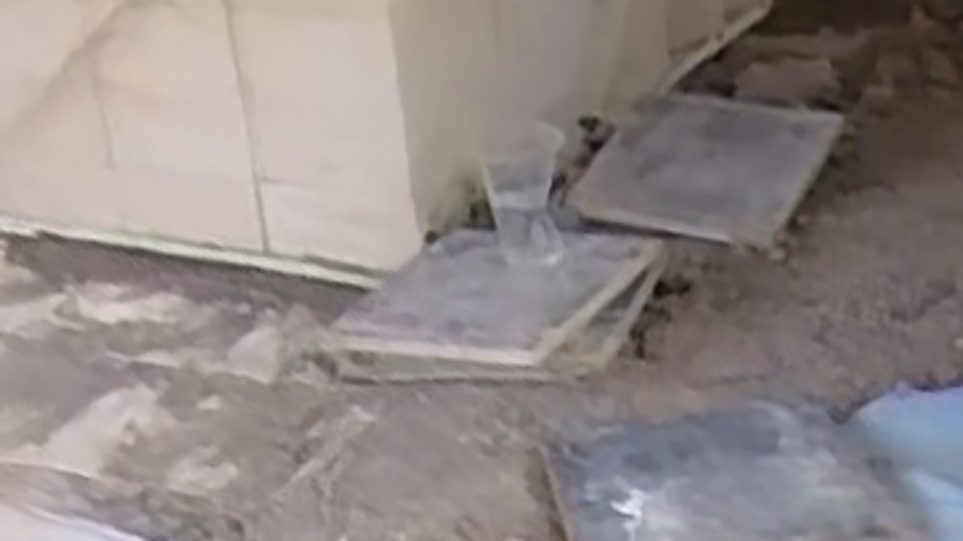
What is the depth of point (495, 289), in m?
1.645
